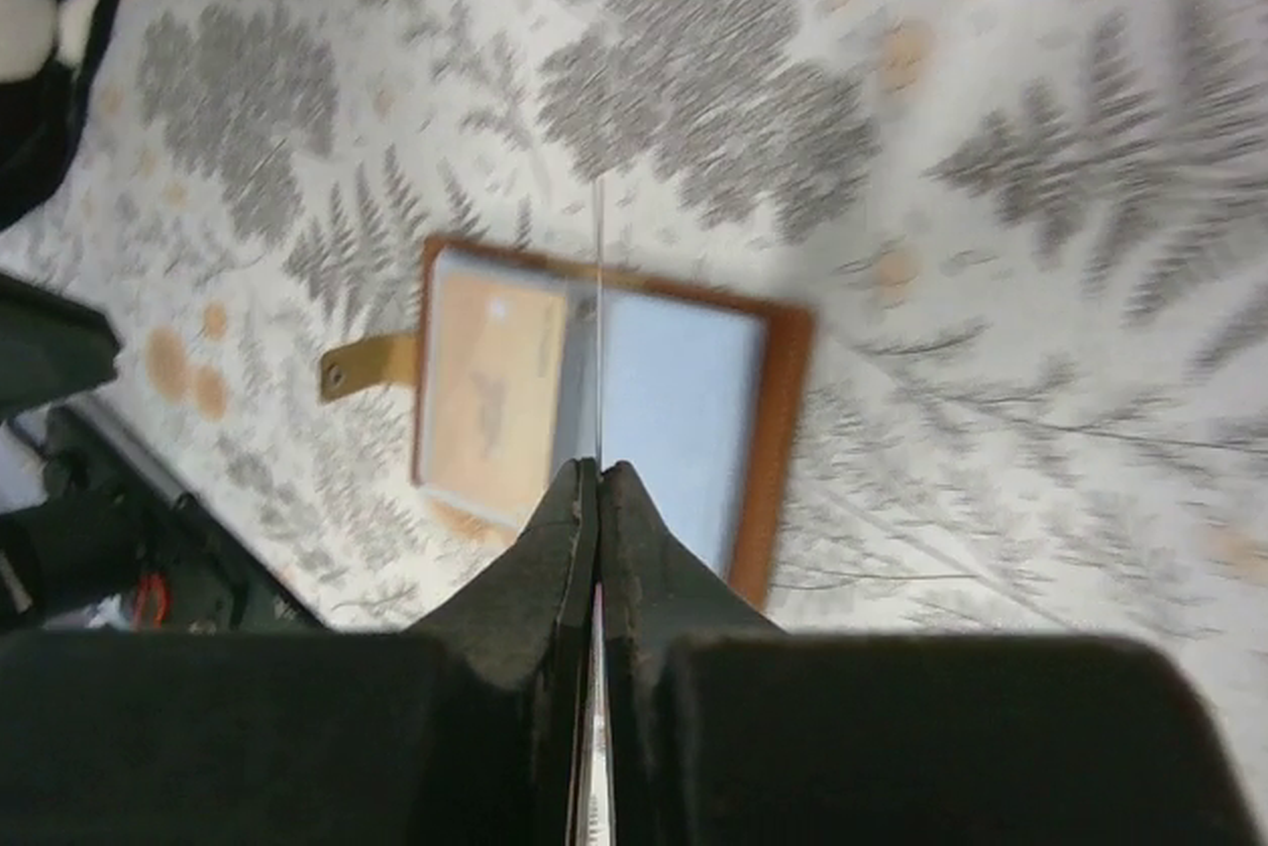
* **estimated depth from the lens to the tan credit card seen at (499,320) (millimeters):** 309
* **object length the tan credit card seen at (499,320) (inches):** 3.5
